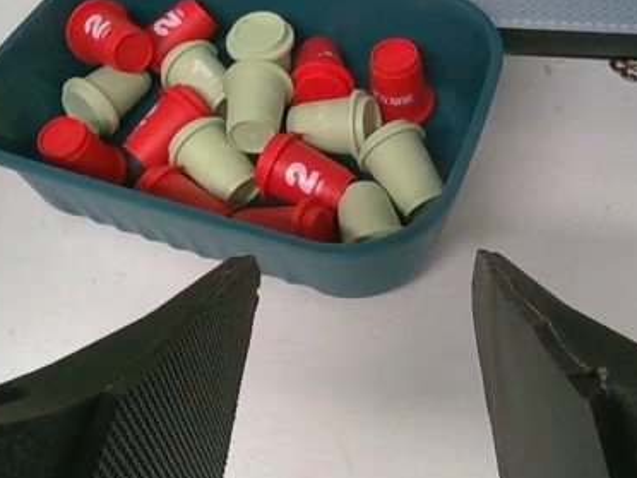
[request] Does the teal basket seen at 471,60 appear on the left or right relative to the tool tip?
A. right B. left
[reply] A
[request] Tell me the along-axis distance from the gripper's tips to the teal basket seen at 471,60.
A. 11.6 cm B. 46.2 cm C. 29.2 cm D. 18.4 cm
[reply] D
